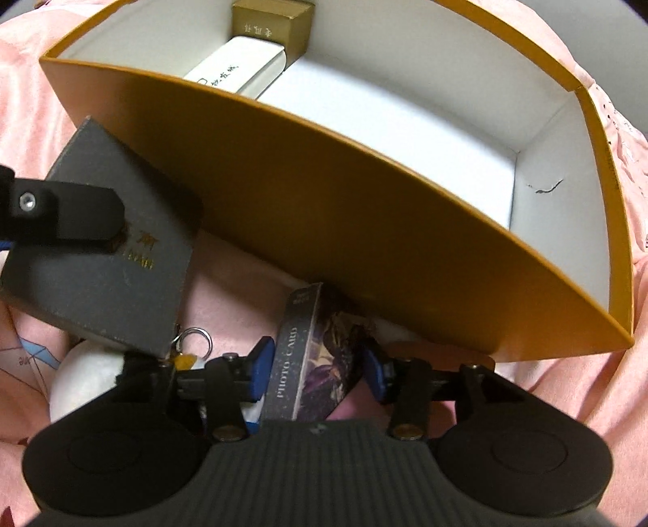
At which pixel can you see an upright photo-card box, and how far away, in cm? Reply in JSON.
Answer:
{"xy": [314, 348], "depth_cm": 13.0}

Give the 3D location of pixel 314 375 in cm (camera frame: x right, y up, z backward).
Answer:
(-0.2, -4.5, -12.5)

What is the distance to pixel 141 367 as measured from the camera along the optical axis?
0.089m

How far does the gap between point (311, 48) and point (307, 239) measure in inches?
9.05

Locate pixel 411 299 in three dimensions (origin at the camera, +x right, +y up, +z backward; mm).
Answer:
(39, -12, -123)

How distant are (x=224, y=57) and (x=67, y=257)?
199 millimetres

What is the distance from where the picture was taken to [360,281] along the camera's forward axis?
130 mm

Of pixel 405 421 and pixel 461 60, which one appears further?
pixel 461 60

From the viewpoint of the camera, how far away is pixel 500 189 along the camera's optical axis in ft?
0.723

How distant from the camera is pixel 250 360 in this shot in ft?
0.335

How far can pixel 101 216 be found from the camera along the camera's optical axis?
0.073 metres

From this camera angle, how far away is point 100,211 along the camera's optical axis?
7.3 cm

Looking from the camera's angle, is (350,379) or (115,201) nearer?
(115,201)

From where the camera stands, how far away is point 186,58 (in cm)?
17.9

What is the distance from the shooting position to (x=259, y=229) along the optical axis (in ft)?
0.419

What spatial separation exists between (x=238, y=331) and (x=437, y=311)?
0.101 m

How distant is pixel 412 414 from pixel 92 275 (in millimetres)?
98

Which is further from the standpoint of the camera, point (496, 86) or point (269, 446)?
point (496, 86)
